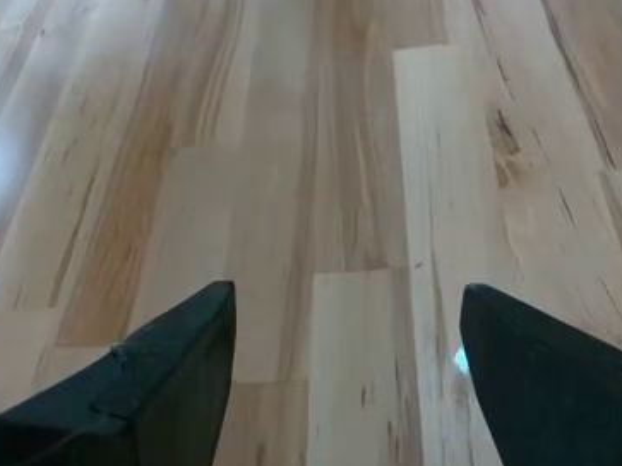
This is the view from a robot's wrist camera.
[request] what depth is point (144, 300) at
[reply] 10.5in
[request] Let me know whether point (370, 103) is farther from the camera than 24in.
[reply] no
[request] Depth check: which is nearer the camera, point (235, 156) or point (573, 199)?
[reply] point (573, 199)
[request] what is distance of point (422, 125) to the camera
[reply] 11.3in
[request] Tell me the distance from the viewpoint to point (288, 422).
[reply] 8.8in
[request] Depth estimate for point (580, 235), please.
[reply] 9.3in
[request] Between point (580, 235) and point (370, 103), how far is it?
[reply] 5.0in
